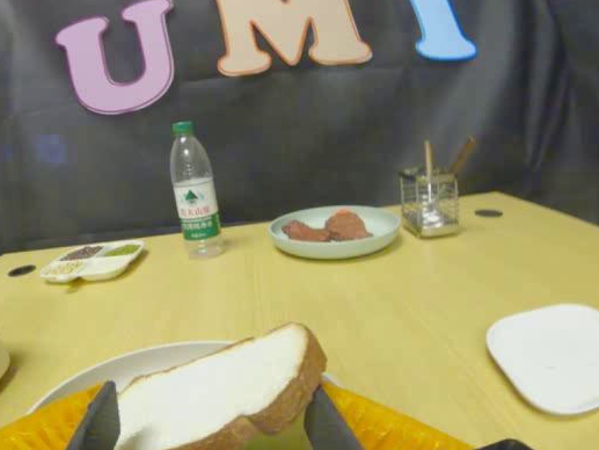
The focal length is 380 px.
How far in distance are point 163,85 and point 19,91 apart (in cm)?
41.3

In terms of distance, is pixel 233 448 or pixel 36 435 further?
pixel 233 448

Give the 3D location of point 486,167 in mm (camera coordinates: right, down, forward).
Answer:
(486, -169, 884)

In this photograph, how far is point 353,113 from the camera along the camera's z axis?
33.39 inches

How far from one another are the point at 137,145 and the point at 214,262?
1.541 ft

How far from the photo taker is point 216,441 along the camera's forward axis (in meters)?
0.111

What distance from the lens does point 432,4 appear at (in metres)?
0.776

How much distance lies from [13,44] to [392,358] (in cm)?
116.1

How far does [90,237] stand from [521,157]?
3.838 ft

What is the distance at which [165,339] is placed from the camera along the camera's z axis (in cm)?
34.4

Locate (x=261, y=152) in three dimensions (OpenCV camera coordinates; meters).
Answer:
(-0.083, -0.192, 0.861)

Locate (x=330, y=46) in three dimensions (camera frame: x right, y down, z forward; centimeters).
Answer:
(9.4, -47.1, 79.7)

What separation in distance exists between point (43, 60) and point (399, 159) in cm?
94.6

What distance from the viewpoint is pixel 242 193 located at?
0.884m

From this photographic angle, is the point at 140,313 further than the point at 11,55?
No

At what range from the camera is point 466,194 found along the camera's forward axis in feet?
2.959

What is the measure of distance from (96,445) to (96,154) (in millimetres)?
897

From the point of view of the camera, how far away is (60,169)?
0.815 m

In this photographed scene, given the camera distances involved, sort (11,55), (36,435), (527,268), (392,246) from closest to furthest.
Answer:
1. (36,435)
2. (527,268)
3. (392,246)
4. (11,55)

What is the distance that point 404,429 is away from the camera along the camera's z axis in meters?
0.101

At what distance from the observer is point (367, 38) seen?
0.800 m

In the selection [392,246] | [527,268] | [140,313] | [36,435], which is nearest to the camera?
[36,435]

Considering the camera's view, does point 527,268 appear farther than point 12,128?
No
